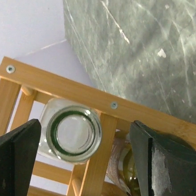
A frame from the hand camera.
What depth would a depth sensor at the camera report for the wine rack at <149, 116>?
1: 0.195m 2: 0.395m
1

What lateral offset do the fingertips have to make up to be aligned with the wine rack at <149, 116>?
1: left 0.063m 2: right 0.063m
2

